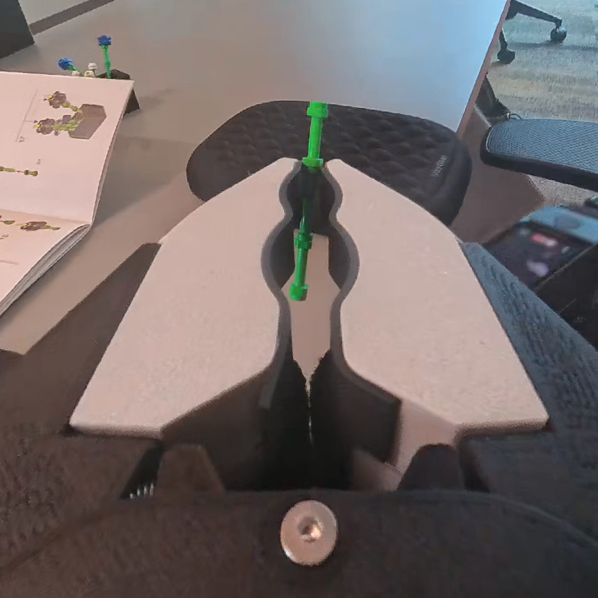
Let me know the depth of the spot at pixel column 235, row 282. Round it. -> 9 cm
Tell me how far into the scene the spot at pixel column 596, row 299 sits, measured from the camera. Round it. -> 23 cm
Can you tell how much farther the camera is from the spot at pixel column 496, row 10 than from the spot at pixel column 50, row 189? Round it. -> 20 cm
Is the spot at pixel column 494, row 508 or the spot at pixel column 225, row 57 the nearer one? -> The spot at pixel column 494, row 508
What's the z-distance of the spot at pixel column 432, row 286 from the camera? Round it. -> 9 cm
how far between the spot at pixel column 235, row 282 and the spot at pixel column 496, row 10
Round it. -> 59 cm
